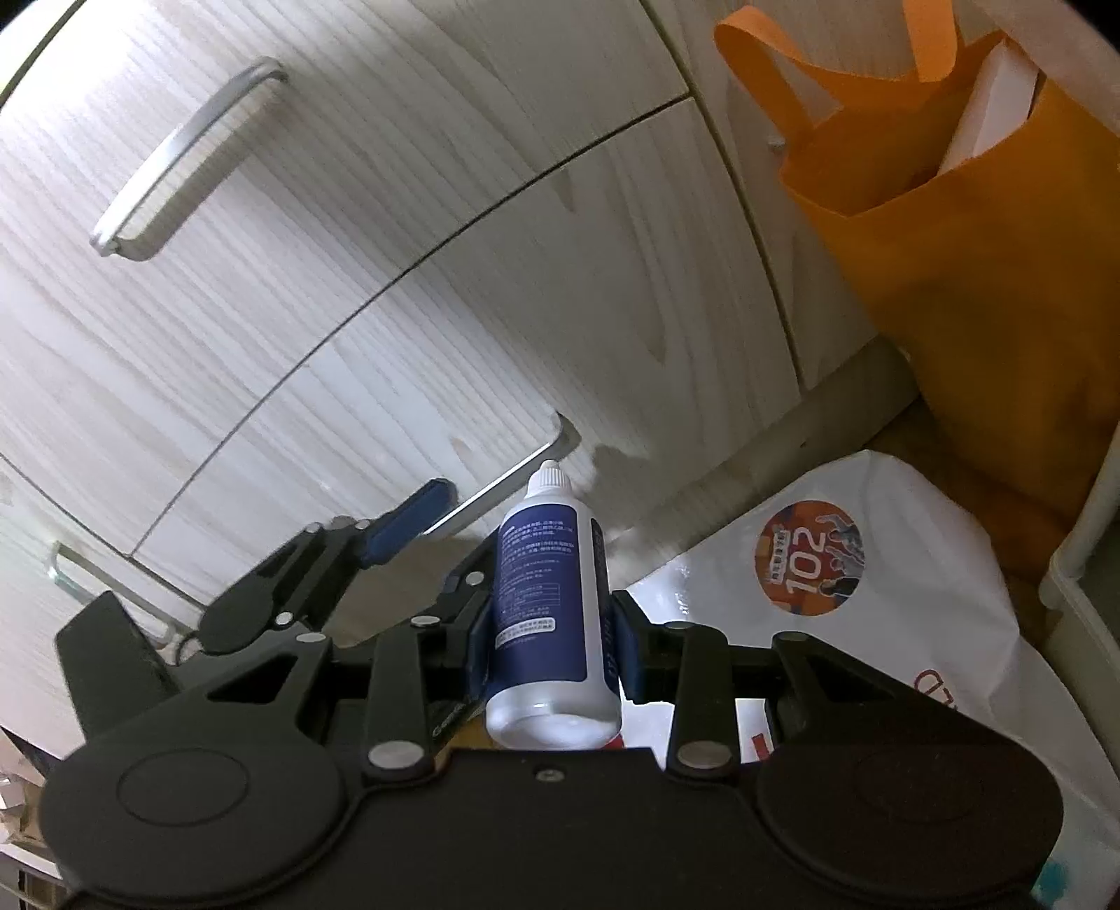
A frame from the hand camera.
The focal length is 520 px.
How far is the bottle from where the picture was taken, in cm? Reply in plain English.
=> Roughly 10 cm.
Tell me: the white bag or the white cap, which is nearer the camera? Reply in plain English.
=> I'd say the white cap.
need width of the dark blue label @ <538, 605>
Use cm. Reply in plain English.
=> Probably around 2 cm.
